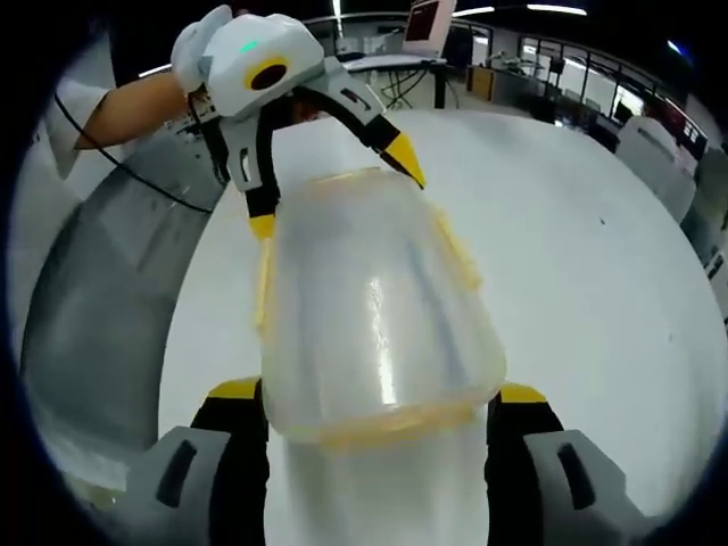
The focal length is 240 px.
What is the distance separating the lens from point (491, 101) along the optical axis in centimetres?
341.4

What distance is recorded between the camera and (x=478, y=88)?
342.0 cm

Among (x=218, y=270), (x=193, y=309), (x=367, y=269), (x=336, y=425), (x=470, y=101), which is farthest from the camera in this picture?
(x=470, y=101)

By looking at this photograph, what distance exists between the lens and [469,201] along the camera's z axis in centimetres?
26.6

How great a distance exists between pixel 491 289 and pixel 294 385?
0.176 m

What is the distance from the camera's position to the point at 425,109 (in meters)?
0.532

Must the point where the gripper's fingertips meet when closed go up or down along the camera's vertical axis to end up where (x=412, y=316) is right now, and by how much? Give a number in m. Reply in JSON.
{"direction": "up", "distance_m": 0.039}

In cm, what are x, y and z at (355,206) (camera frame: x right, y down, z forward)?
(-1.1, -4.3, 14.4)

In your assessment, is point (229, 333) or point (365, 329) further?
point (229, 333)

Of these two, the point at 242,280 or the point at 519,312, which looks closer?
the point at 519,312

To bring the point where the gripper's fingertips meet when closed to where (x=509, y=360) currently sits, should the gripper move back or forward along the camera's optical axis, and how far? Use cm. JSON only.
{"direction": "forward", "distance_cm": 2.7}

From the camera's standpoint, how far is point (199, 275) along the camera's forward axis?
9.07 inches

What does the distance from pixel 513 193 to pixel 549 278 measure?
14.2 centimetres

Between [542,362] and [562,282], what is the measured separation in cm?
9.3

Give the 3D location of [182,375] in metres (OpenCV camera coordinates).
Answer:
(-0.180, 0.093, 0.159)

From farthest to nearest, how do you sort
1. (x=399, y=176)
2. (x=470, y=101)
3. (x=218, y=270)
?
(x=470, y=101), (x=218, y=270), (x=399, y=176)

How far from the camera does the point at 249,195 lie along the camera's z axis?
16.2 centimetres

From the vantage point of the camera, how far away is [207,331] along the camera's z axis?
7.34 inches

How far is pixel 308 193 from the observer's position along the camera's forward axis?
0.547 ft

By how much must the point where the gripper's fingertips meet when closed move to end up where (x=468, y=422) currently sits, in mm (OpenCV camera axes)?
(53, 44, 5)

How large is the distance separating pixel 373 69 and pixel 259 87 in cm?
54.0

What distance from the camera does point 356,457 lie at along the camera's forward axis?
0.409 feet

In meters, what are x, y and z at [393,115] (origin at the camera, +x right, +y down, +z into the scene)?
(0.048, -0.399, 0.499)

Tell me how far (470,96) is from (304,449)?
562.9 cm

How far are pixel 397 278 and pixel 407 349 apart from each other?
3.3 centimetres

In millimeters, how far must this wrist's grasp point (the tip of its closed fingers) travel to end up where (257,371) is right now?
111

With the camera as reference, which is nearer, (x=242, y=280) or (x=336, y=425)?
(x=336, y=425)
